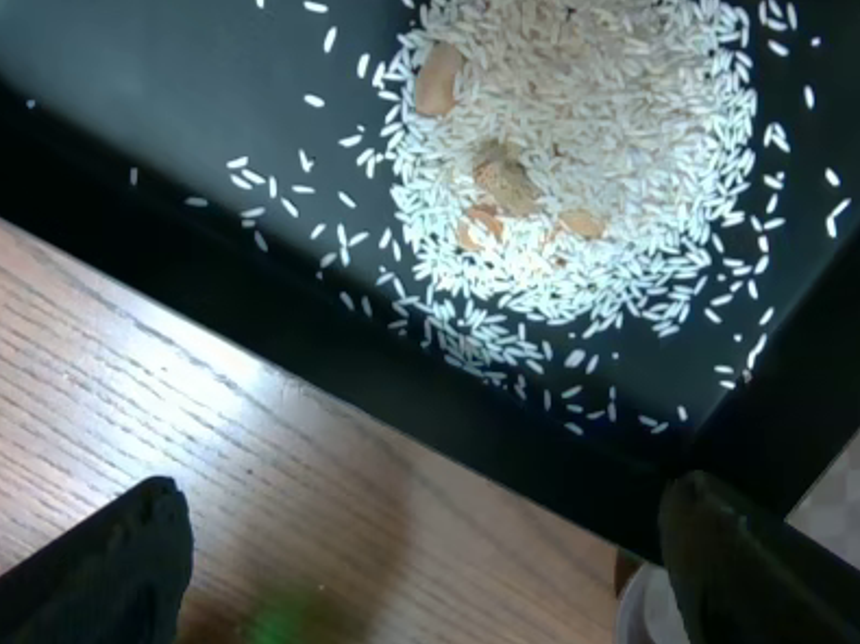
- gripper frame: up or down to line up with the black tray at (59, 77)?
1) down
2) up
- 2
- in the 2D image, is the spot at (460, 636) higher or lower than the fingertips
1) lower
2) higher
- 1
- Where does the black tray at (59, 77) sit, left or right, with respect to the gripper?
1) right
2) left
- 2
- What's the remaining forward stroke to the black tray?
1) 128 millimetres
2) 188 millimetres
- 1
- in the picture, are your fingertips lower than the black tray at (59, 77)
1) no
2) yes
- 2
